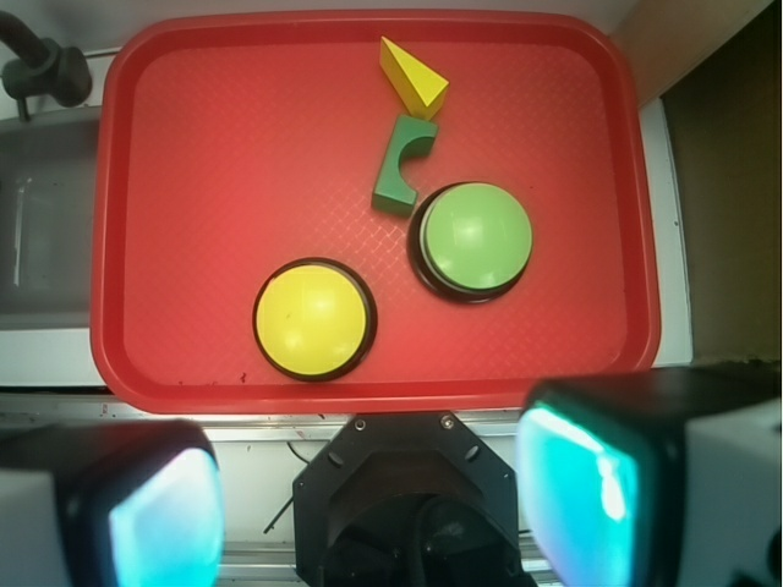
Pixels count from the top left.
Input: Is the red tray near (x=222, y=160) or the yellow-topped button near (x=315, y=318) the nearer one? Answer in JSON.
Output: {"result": "yellow-topped button"}
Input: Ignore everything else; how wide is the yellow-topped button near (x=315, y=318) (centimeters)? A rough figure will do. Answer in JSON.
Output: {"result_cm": 8}
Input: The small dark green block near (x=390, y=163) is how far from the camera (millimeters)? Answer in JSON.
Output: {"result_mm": 272}
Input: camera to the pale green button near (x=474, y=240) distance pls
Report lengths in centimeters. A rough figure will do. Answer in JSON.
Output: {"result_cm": 27}
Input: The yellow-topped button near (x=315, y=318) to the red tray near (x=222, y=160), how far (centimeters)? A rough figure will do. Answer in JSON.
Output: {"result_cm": 15}
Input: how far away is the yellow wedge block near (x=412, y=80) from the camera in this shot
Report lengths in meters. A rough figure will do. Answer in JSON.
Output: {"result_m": 0.27}
